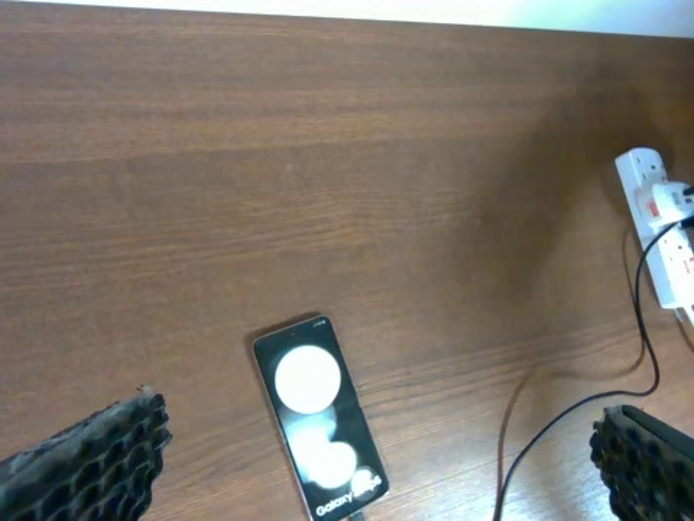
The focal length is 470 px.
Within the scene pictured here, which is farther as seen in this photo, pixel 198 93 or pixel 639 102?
pixel 639 102

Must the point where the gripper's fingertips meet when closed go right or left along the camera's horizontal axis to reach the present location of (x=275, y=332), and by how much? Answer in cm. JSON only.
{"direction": "left", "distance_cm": 6.8}

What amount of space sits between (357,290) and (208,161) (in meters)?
0.18

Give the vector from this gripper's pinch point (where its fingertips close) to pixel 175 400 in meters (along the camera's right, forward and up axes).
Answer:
(-0.142, 0.289, -0.076)

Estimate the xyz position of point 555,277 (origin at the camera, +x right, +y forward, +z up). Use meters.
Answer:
(0.239, 0.516, -0.019)

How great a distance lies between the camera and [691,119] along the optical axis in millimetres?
662

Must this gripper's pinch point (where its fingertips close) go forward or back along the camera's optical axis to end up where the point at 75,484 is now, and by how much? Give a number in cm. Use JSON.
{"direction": "back", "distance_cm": 2.2}

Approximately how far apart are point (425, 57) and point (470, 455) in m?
0.44

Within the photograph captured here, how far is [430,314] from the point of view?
462 mm

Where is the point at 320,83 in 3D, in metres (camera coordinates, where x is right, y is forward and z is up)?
(-0.026, 0.491, 0.184)

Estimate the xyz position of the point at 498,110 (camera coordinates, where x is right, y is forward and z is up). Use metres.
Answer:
(0.183, 0.552, 0.181)

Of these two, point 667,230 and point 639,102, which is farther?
point 639,102

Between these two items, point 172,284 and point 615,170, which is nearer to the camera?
point 172,284

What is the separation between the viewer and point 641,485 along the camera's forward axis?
8.0 centimetres

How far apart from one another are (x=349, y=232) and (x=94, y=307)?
22.2 cm

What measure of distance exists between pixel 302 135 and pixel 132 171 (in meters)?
0.16

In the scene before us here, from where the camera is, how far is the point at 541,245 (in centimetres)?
52.1

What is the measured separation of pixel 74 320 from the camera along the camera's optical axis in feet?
1.24

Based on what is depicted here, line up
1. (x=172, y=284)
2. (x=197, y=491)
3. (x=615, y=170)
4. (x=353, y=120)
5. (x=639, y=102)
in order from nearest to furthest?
(x=197, y=491) < (x=172, y=284) < (x=353, y=120) < (x=615, y=170) < (x=639, y=102)

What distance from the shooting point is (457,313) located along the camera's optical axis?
18.52 inches

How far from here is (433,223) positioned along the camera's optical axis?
488mm

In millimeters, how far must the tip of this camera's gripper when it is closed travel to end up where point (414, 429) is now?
360

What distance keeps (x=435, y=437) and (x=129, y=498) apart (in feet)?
1.27

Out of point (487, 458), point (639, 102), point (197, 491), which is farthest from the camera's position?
point (639, 102)

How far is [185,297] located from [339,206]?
16.2cm

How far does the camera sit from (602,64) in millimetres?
629

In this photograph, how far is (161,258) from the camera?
40.7cm
